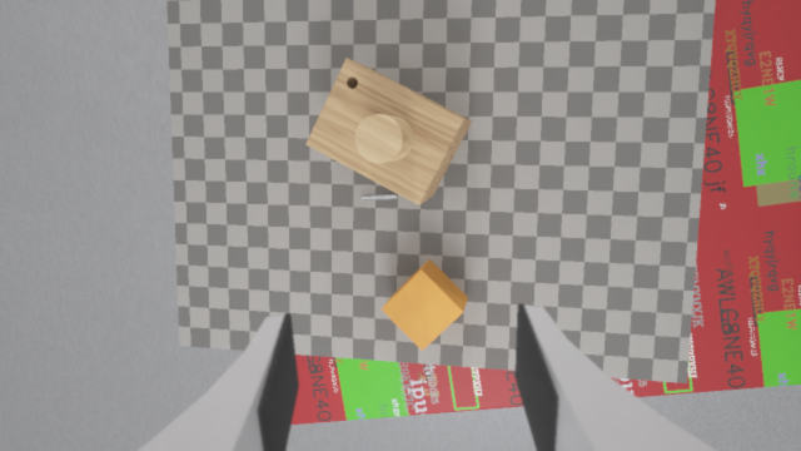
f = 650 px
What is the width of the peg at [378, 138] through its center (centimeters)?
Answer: 3.2
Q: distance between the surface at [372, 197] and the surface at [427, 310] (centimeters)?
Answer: 10.9
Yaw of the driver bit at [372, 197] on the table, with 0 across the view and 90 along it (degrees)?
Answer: 4
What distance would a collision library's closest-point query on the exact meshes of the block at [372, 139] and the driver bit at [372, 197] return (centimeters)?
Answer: 1.3
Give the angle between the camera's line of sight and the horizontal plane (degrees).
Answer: 77
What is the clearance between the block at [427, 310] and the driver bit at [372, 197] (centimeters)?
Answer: 5.8
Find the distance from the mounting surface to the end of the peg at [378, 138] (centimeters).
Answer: 4.4
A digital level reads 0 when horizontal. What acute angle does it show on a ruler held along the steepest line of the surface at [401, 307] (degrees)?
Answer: 0
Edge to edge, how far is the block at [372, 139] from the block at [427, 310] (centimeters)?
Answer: 5.4
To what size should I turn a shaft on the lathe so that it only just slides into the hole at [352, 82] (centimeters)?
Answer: 0.8
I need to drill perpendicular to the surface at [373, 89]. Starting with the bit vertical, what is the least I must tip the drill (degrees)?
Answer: 0
